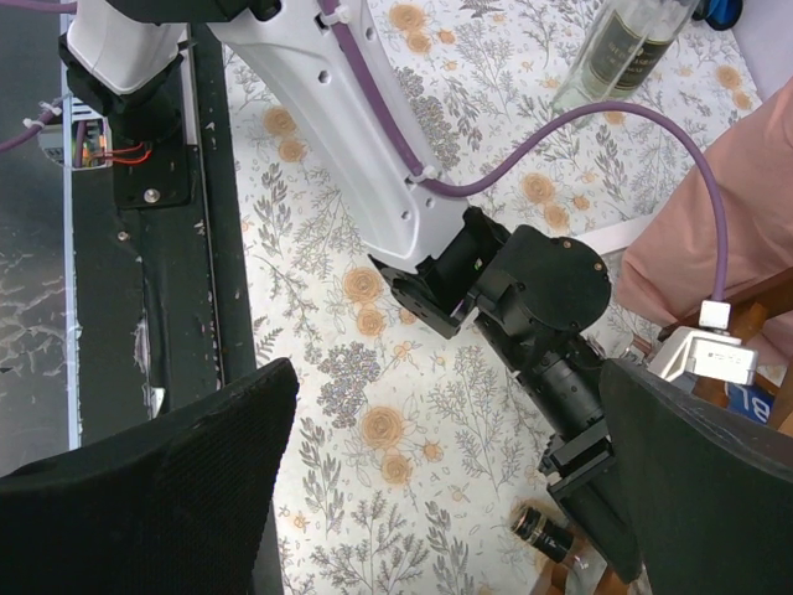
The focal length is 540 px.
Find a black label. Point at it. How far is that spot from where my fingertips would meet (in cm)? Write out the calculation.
Where the fingertips would meet: pixel (450, 369), depth ≈ 14.9 cm
Black label: pixel (617, 42), depth ≈ 59.0 cm
Ahead = object depth − fingertip depth = 59.0 − 14.9 = 44.1 cm
Right of the fingertips ≈ 18.3 cm
Down from the fingertips ≈ -30.7 cm
Distance = √(ahead² + right² + down²) = √(44.1² + 18.3² + (-30.7)²) = 56.8 cm
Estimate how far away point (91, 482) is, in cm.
6.6
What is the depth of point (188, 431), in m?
0.09
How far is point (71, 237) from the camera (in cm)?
52.2
